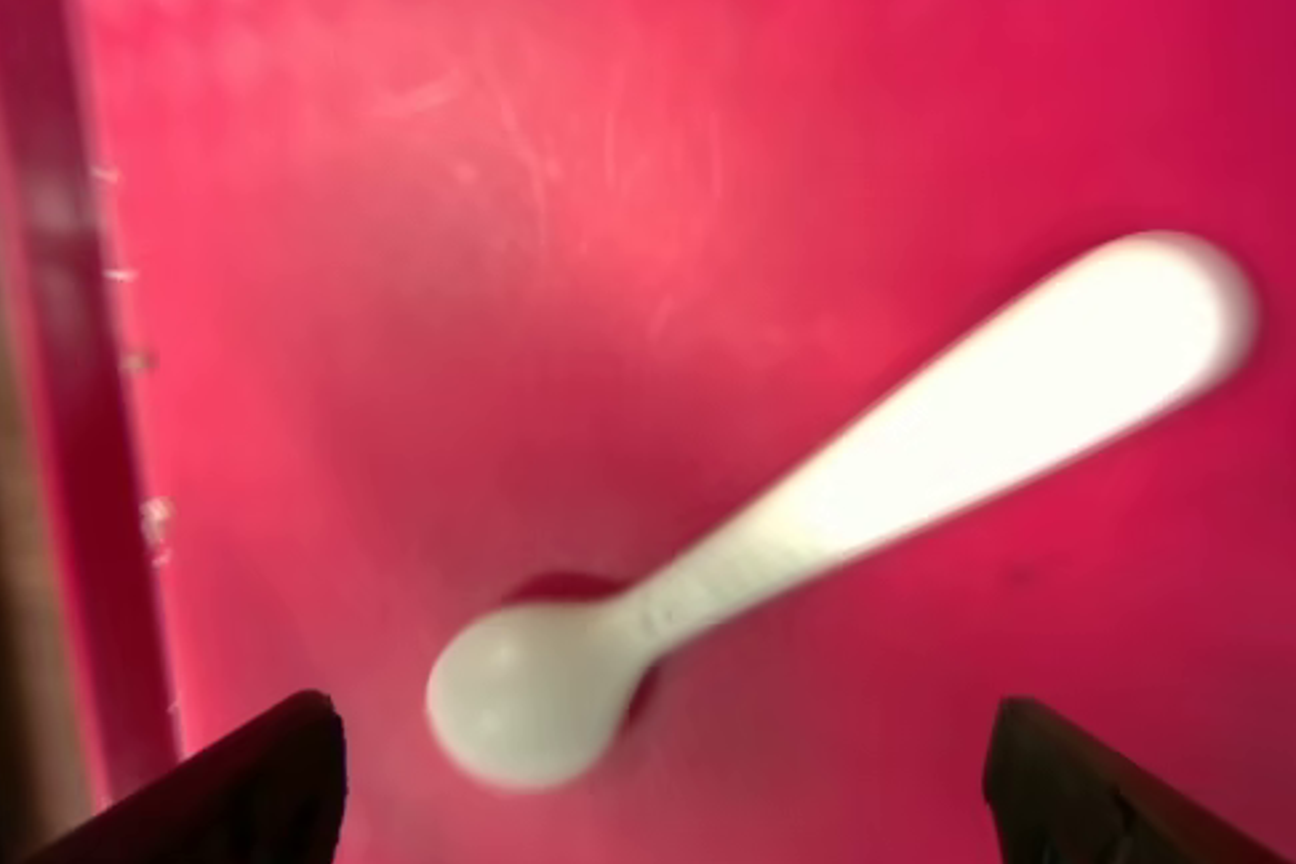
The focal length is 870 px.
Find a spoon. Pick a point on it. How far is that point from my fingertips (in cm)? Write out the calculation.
Where the fingertips would meet: at (662, 736), depth ≈ 9.5 cm
Spoon: at (833, 518), depth ≈ 13.6 cm
Ahead = object depth - fingertip depth = 13.6 - 9.5 = 4.1 cm
Right of the fingertips ≈ 2.7 cm
Down from the fingertips ≈ -1.9 cm
Distance = sqrt(ahead^2 + right^2 + down^2) = sqrt(4.1^2 + 2.7^2 + (-1.9)^2) = 5.3 cm
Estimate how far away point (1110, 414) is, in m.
0.12
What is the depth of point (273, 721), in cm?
8.2
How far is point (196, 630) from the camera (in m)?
0.21
